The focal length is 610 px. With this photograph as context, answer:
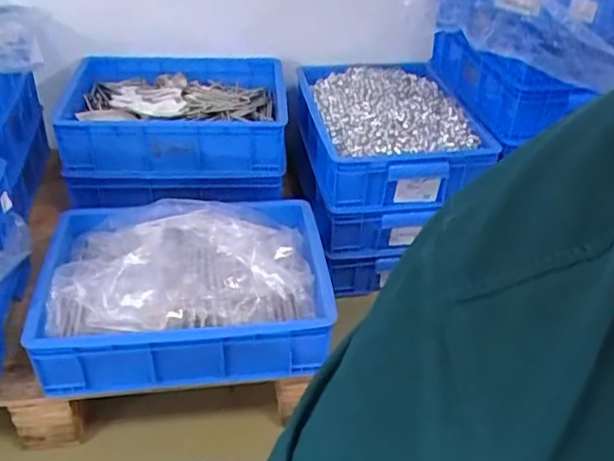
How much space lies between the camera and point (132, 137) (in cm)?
103.2

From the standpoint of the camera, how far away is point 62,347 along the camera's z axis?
2.514 ft

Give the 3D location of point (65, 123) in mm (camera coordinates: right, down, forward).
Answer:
(-393, -174, 996)

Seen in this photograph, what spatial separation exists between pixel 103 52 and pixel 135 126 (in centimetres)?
23.0

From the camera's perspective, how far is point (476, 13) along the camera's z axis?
2.975 ft

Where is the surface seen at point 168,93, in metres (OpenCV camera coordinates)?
(-0.264, -0.261, 1.167)

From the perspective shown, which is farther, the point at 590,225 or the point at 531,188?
the point at 531,188

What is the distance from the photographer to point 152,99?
1135mm

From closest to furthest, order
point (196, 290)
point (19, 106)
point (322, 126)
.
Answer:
point (196, 290)
point (19, 106)
point (322, 126)

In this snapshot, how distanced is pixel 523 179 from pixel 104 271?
27.23 inches

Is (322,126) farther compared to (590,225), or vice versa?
(322,126)

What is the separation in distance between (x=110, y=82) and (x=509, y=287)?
1.08m

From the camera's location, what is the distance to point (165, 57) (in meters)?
1.13

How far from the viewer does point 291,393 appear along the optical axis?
35.65 inches

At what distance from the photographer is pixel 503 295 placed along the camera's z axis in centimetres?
19.9

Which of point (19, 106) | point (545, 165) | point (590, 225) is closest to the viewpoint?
point (590, 225)

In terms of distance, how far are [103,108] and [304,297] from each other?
0.53 m

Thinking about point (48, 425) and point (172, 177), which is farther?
point (172, 177)

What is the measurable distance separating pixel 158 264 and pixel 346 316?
0.45 m

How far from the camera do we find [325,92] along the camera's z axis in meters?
1.29

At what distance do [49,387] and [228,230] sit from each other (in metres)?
0.32

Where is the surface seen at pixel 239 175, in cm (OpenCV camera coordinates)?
(-12.1, -9.9, 110.4)

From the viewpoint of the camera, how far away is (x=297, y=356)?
854 millimetres
